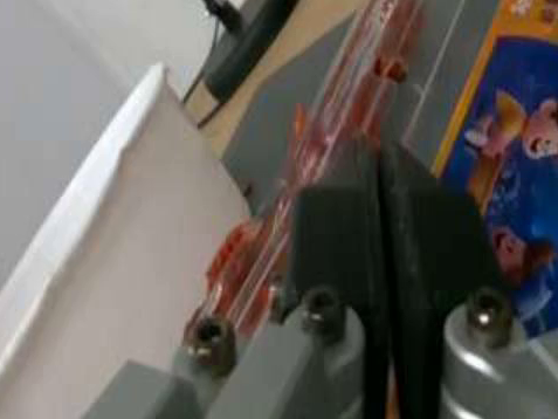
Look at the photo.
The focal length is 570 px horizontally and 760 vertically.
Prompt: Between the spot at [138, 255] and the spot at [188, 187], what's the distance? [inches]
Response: 1.7in

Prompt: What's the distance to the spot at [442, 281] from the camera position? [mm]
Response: 96mm

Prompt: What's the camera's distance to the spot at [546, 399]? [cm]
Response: 7.3cm

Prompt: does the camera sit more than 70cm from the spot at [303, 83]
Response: No

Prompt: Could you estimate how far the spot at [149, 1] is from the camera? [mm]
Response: 964mm

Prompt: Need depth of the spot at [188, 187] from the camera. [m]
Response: 0.312m

